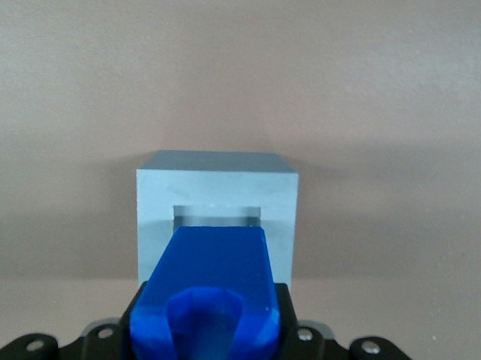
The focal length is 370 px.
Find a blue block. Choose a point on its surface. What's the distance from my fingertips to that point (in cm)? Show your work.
Where the fingertips would meet: pixel (220, 293), depth ≈ 15.5 cm
Blue block: pixel (205, 316), depth ≈ 12.3 cm
Forward = object depth - fingertip depth = 12.3 - 15.5 = -3.2 cm
Right of the fingertips ≈ -0.3 cm
Down from the fingertips ≈ -0.3 cm
Distance = √(forward² + right² + down²) = √((-3.2)² + (-0.3)² + (-0.3)²) = 3.2 cm
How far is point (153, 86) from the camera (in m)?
0.27
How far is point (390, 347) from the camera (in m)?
0.10
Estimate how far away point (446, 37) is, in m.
0.28
